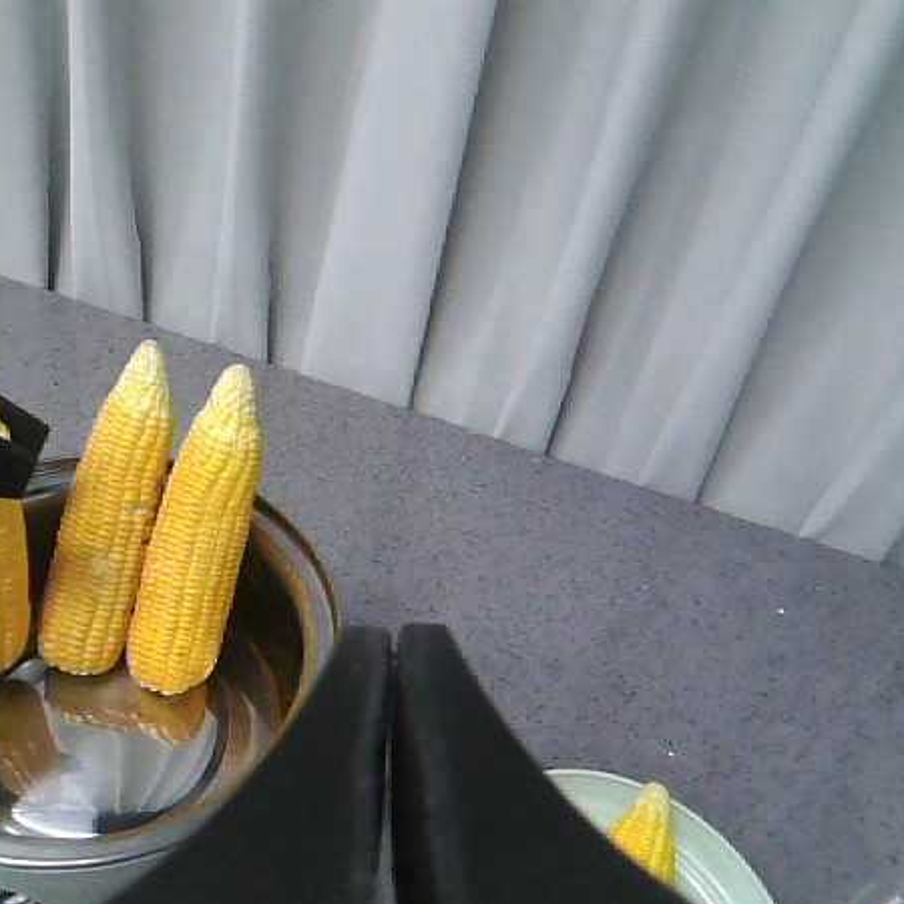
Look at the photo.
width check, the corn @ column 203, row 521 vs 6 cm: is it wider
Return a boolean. false
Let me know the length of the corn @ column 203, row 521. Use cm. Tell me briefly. around 17.8 cm
